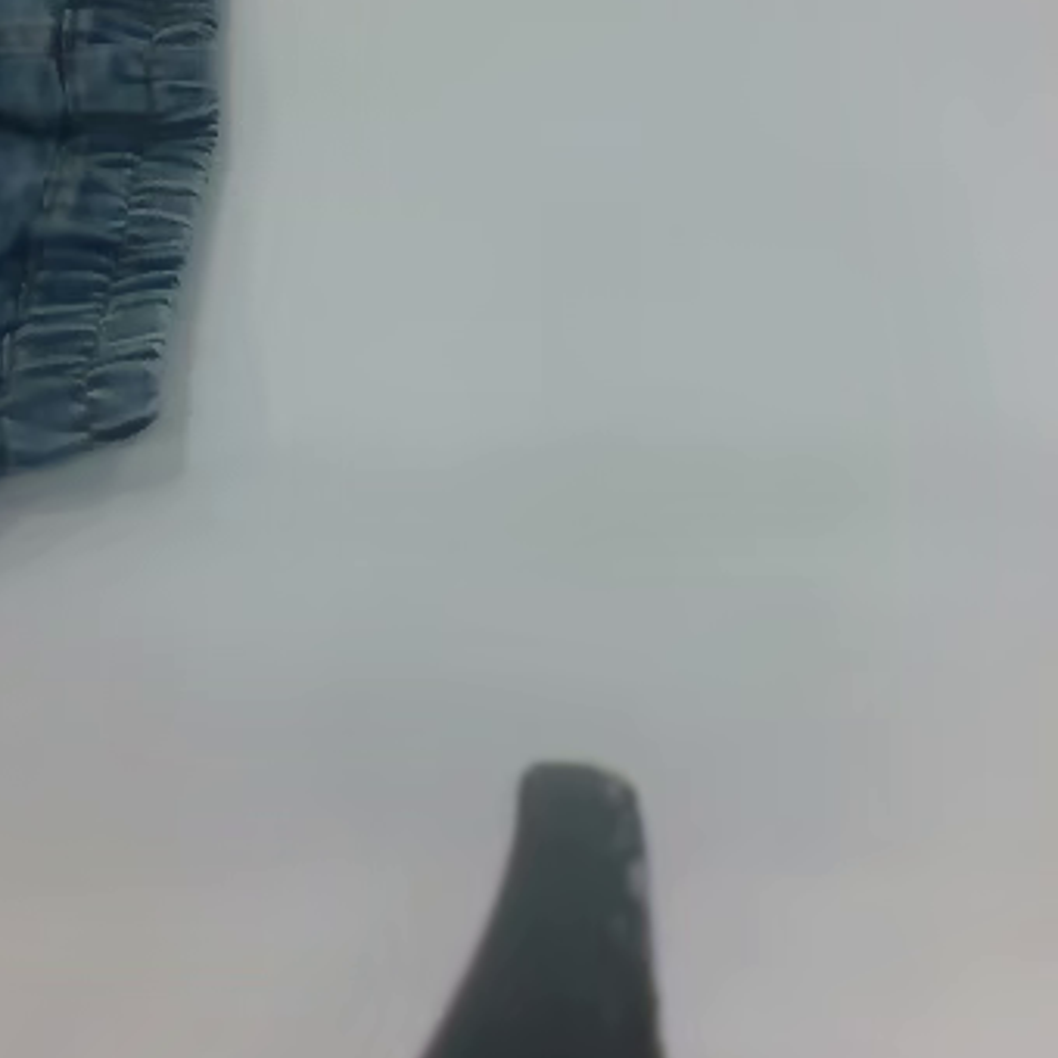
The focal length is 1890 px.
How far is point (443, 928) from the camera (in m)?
0.401
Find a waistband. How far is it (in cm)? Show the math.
Pixel: (116, 126)
Opposite edges: (64, 137), (205, 161)
Apparent size = sqrt((205 - 64)^2 + (161 - 137)^2) = 143 px
True size: about 3.9 cm
Distance from the camera = focal length * true size / apparent size = 1890 * 3.9 / 143 = 51.5 cm
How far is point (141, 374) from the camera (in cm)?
46.6
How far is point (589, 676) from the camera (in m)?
0.431
